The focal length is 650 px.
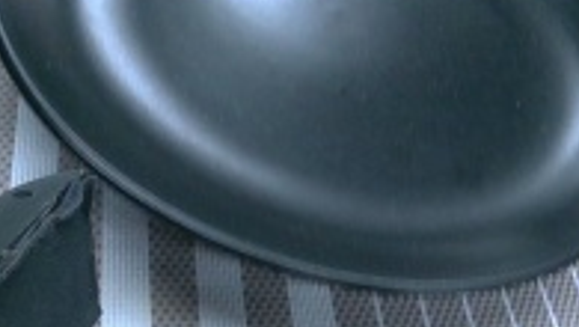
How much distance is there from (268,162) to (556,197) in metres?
0.08

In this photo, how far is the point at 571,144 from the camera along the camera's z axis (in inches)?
7.88

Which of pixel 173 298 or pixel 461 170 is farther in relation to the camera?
pixel 461 170

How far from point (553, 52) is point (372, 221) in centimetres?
10.5

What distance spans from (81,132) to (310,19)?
10.1 cm

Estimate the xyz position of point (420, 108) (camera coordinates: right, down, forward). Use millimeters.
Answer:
(41, -17, 203)

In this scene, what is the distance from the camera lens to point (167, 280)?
0.16 meters

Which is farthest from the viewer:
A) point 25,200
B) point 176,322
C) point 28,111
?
point 28,111

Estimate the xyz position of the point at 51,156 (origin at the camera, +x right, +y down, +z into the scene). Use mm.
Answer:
(-62, -2, 168)

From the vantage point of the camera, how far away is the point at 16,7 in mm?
164

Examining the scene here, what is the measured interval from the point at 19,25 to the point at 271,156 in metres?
0.07

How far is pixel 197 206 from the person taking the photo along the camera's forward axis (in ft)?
0.49

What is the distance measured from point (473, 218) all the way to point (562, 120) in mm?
57

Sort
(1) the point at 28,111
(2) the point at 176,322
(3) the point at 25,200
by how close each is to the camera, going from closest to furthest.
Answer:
1. (3) the point at 25,200
2. (2) the point at 176,322
3. (1) the point at 28,111

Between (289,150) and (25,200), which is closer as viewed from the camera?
(25,200)

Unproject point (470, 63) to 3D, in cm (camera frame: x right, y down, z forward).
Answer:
(6.2, -3.4, 21.9)

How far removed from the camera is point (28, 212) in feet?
0.27

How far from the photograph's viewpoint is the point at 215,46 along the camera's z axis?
0.20 m

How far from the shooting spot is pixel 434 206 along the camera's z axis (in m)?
0.18

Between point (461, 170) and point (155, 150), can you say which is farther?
point (461, 170)

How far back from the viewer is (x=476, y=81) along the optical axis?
0.21 metres

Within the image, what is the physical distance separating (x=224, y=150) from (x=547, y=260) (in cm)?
8.7

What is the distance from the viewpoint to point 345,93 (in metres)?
0.20
